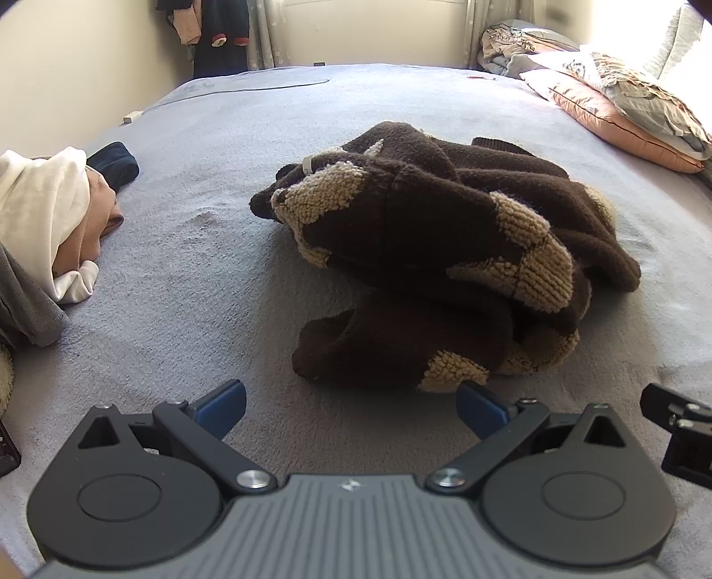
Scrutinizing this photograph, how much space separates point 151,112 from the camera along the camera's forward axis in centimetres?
97.3

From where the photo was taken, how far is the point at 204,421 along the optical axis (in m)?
0.10

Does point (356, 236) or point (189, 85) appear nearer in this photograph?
point (356, 236)

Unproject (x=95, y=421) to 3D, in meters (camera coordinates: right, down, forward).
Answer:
(-0.076, 0.036, 0.072)

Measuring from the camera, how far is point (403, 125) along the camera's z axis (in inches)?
8.60

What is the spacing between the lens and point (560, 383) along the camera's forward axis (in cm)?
19.6

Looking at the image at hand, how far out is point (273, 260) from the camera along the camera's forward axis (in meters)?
0.30

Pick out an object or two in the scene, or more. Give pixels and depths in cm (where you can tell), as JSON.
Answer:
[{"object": "crumpled dark brown sweater", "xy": [436, 267], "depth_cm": 16.5}, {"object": "cable", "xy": [232, 89]}, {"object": "grey bed cover", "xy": [200, 276], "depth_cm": 29.8}]

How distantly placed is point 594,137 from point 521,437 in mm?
895

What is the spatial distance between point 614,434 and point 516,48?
6.602 ft

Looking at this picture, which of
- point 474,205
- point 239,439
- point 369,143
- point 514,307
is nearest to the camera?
point 474,205

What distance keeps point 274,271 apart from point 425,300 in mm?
166

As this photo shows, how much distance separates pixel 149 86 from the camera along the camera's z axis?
5.188ft

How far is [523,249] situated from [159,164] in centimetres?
65.0

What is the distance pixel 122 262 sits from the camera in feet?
1.07

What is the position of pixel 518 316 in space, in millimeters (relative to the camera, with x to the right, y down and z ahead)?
(97, 8, 172)

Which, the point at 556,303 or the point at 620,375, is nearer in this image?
the point at 556,303

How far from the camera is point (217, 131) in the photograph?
62.6 cm
